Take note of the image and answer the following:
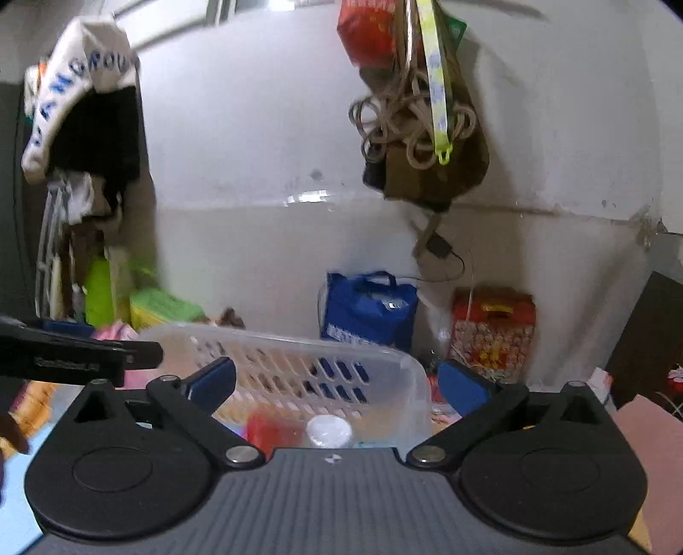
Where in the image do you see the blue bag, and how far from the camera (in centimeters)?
[369,309], 79.3 centimeters

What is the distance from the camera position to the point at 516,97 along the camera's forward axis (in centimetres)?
67.4

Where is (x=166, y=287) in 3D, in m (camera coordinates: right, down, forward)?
(-0.647, 0.004, 1.061)

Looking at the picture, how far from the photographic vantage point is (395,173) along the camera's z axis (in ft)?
2.029

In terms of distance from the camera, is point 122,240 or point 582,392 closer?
point 582,392

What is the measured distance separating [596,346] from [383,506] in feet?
3.894

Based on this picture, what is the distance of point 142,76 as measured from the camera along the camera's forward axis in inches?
33.09

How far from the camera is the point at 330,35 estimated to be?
72.0 centimetres

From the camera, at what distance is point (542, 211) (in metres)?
0.754

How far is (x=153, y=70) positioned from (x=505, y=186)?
4.181 ft

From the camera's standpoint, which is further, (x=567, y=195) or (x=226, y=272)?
(x=226, y=272)

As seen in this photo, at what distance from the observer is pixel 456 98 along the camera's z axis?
517 millimetres

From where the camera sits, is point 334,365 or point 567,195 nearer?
point 334,365

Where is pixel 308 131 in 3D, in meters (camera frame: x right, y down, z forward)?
(-0.090, -0.442, 0.829)

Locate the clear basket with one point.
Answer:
[299, 341]

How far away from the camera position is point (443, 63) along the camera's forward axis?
1.524ft

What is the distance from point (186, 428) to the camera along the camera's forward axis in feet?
0.204

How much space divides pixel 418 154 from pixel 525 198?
41.7cm

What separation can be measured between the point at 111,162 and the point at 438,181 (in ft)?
3.217
